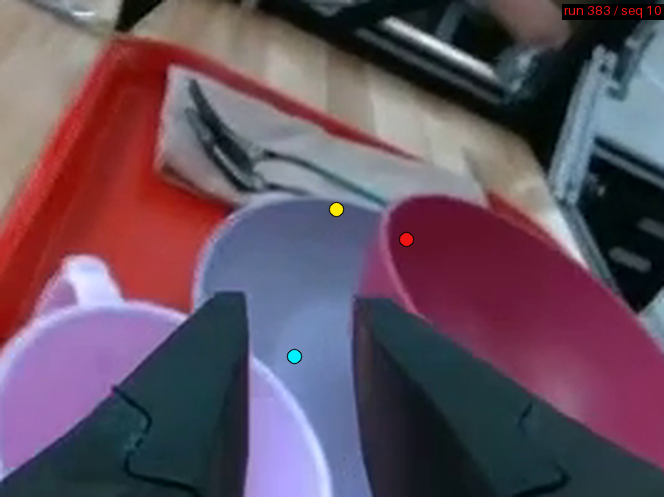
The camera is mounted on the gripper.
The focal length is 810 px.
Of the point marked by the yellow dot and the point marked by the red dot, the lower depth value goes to the point marked by the red dot.
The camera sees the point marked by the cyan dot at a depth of 37.6 cm.
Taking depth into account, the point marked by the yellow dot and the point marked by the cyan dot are 9.2 cm apart.
